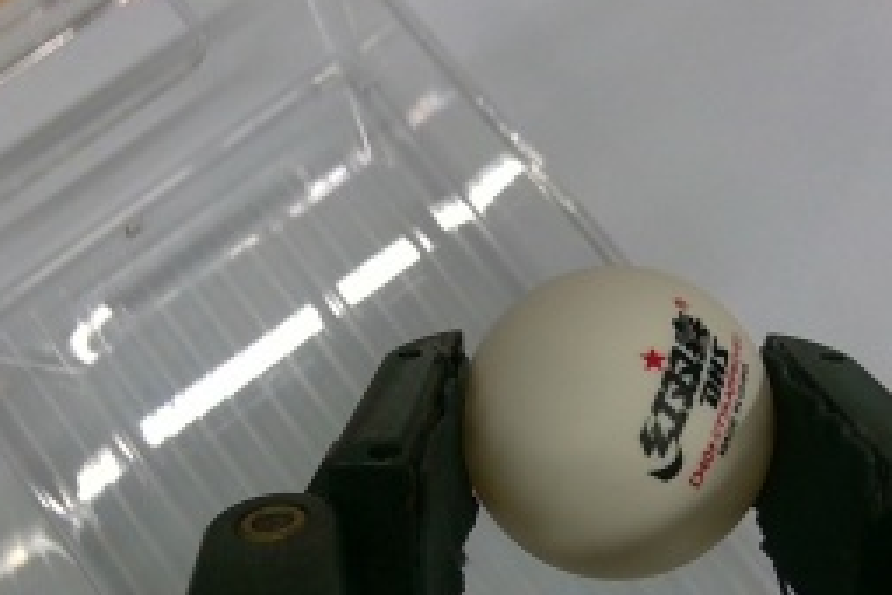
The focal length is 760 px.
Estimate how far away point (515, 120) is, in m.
0.237
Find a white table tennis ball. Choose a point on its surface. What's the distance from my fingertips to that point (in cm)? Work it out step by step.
Where the fingertips would meet: pixel (607, 421), depth ≈ 11.4 cm
White table tennis ball: pixel (617, 393), depth ≈ 8.5 cm
Ahead = object depth - fingertip depth = 8.5 - 11.4 = -2.9 cm
Right of the fingertips ≈ -0.1 cm
Down from the fingertips ≈ -0.5 cm
Total distance = √(ahead² + right² + down²) = √((-2.9)² + (-0.1)² + (-0.5)²) = 2.9 cm
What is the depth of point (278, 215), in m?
0.232
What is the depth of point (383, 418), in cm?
8.3
